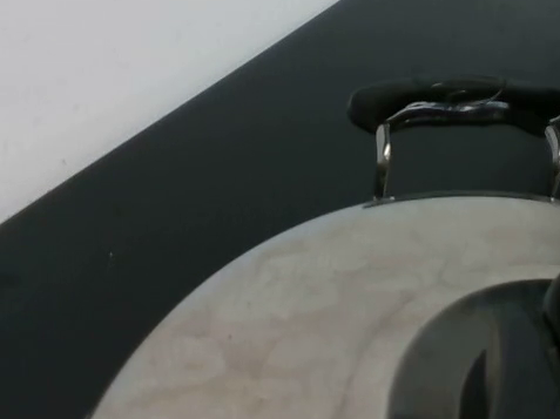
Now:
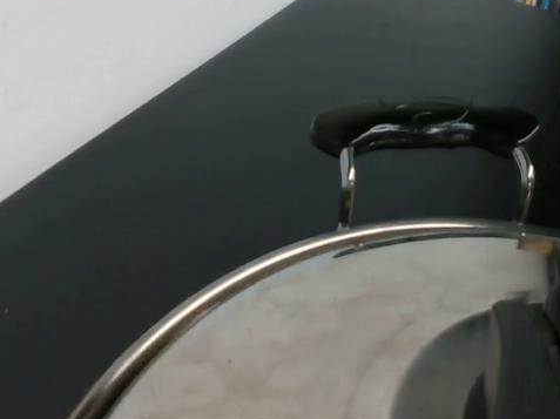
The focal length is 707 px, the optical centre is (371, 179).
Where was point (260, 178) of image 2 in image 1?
[348, 149]
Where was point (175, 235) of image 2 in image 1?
[268, 198]
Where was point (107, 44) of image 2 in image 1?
[211, 12]
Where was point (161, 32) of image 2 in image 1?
[260, 2]
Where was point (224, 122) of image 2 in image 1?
[315, 92]
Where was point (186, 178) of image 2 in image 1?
[278, 145]
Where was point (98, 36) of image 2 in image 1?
[203, 5]
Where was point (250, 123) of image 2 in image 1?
[340, 95]
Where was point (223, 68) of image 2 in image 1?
[315, 39]
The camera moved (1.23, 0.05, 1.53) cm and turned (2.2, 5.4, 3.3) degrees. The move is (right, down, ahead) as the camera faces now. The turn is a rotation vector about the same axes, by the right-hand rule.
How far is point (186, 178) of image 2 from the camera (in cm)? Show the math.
Same point in image 1: (278, 145)
Lens distortion: small
Corrected for the turn = (278, 145) rotated by (-2.2, -5.4, -3.3) degrees = (208, 179)
Shift in x = 208 − 186 = 22 px
Pixels from centre = 208 − 371 = -163 px
Depth = (focal length × move right − pixels from centre × move ahead) ÷ shift = (707 × 1.23 − (-163) × 1.53) ÷ 22 = (869.61 − (-249.39)) ÷ 22 = 1119 ÷ 22 = 50.9 cm
